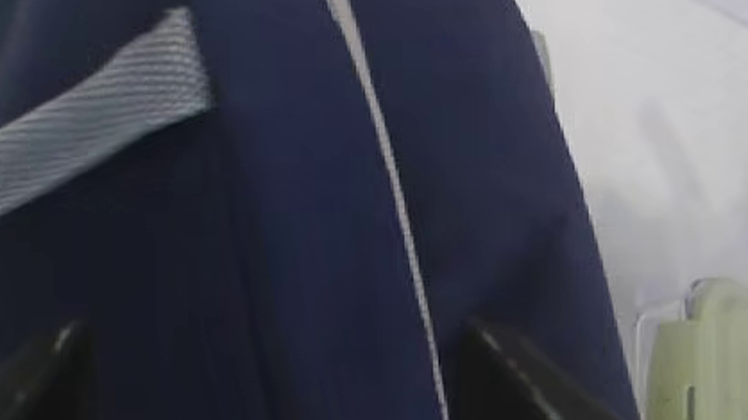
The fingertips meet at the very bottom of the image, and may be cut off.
What translation, sideways and vertical only, points the jaws at the grey strap at pixel x=149, y=86?
1: left by 2.3 centimetres; up by 3.1 centimetres
2: right by 2.3 centimetres; up by 3.1 centimetres
3: left by 2.3 centimetres; down by 3.1 centimetres
4: right by 2.3 centimetres; down by 3.1 centimetres
Answer: 1
How big is the sideways gap from the hand to the bag at pixel x=229, y=126, and which way (centimetres)?
Answer: left by 0.8 centimetres
Please tell me the depth of the grey strap at pixel x=149, y=86 as seen from the camera.
1: 9.2 centimetres
2: 5.3 centimetres
3: 15.7 centimetres
4: 27.0 centimetres
Answer: 3
Along the viewing direction, how far away is the bag at pixel x=229, y=126?
1: 21.6 centimetres
2: 15.2 centimetres
3: 30.8 centimetres
4: 10.6 centimetres
Answer: 2
